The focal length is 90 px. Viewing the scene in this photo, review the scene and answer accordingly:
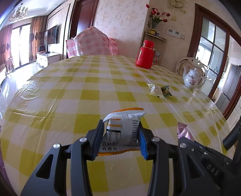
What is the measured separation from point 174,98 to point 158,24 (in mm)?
1491

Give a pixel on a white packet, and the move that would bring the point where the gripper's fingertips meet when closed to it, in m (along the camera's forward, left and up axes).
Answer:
[155, 90], offset (0.218, -0.139, 0.069)

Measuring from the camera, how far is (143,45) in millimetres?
655

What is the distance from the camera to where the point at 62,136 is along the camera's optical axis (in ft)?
0.483

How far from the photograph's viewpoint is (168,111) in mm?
284

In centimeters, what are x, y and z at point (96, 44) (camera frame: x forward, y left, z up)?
(108.9, 32.1, 74.3)

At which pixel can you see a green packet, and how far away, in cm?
[165, 91], 36.2 cm

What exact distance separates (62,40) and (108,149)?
3.200 meters

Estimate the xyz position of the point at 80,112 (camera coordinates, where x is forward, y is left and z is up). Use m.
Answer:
(0.212, 0.097, -0.033)

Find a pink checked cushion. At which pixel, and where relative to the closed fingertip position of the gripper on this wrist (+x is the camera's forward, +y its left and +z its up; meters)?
[92,43], offset (0.918, 0.379, 0.791)

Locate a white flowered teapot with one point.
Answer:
[192, 78]

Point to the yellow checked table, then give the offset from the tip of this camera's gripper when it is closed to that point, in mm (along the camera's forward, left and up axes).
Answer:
(75, 96), offset (126, 134, 42)

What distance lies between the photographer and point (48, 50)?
2740 millimetres

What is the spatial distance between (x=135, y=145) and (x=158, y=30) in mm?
1715

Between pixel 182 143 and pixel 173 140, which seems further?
pixel 173 140

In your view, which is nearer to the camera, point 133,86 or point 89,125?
point 89,125

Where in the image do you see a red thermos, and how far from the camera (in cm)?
(145,55), 66.3 cm

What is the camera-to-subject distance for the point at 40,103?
0.196m

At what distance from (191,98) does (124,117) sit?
519 millimetres

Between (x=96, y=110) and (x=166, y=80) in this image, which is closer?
(x=96, y=110)

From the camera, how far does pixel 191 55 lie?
107.0 centimetres

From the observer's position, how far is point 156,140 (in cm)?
7.6

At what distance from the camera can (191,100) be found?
1.332 ft
